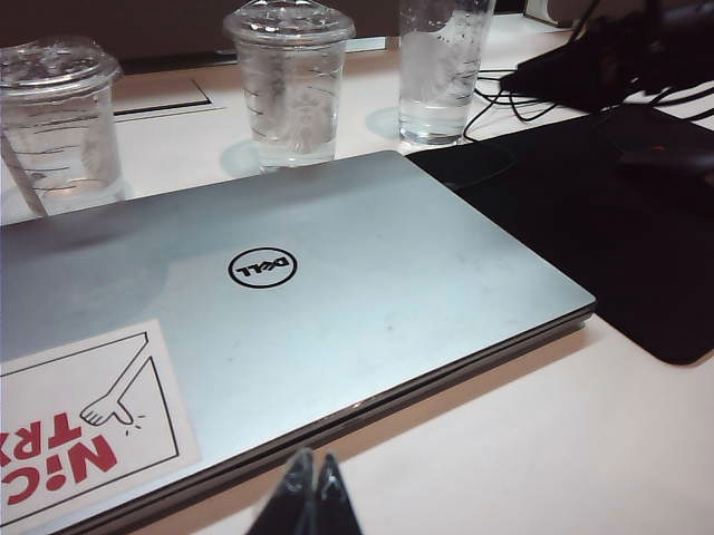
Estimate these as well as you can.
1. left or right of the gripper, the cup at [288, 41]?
Left, no doubt.
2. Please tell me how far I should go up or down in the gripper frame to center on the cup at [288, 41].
Move the gripper 4.7 cm up.
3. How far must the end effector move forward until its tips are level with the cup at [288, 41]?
31.6 cm or so.
